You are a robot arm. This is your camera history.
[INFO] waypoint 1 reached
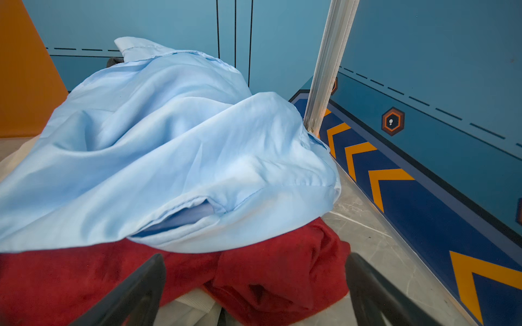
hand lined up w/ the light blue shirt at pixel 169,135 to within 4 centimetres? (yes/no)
No.
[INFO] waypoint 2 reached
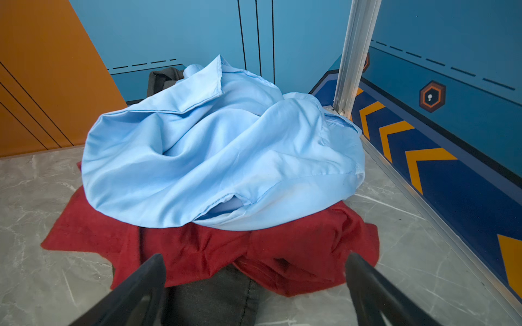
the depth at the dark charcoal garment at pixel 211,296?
19.3 centimetres.
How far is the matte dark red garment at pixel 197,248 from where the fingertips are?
14.2 centimetres.
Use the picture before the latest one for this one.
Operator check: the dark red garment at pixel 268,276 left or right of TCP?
Right.
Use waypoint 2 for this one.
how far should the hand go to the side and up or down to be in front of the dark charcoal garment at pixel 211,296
4.4 centimetres to the left, then 12.2 centimetres down.
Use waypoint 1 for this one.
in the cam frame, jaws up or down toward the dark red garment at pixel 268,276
Down.
